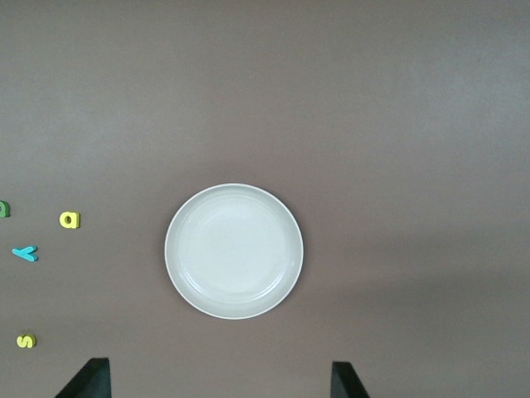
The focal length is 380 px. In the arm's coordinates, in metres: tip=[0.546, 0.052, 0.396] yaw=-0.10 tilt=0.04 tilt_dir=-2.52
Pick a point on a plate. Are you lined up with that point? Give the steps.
Plate: pixel (234, 240)
Where the gripper would land: (246, 234)
Gap right in the picture ≈ -0.018 m
Gap up in the picture ≈ -0.008 m
Picture right, in the arm's axes = (cos(yaw), sin(yaw)) = (cos(-0.10), sin(-0.10)) = (0.995, -0.100)
Picture up, in the arm's axes = (-sin(yaw), cos(yaw)) = (0.100, 0.995)
Move = gap right × picture right + gap up × picture up = -0.018 × (0.995, -0.100) + (-0.008) × (0.100, 0.995) = (-0.019, -0.006) m
Goal = tip + move = (0.546, 0.052) + (-0.019, -0.006) = (0.527, 0.046) m
Length of the move = √((-0.019)² + (-0.006)²) = 0.01992 m
Lined up (within 0.02 m)? 0.01992 < 0.02, so yes
